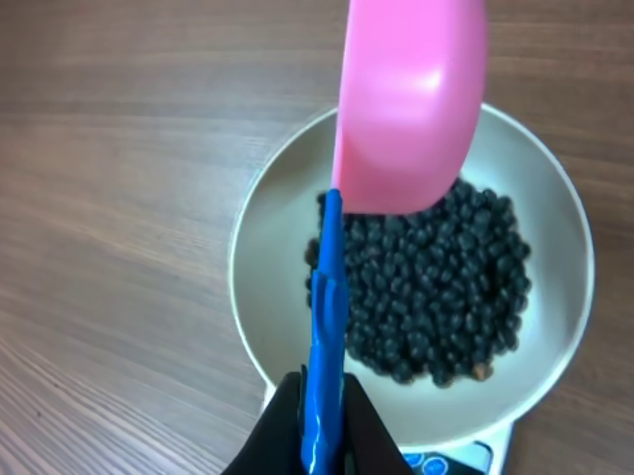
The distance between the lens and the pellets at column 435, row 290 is 23 centimeters.
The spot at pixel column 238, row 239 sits 23 centimeters from the camera.
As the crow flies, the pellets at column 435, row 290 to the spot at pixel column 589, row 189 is 12 centimeters.
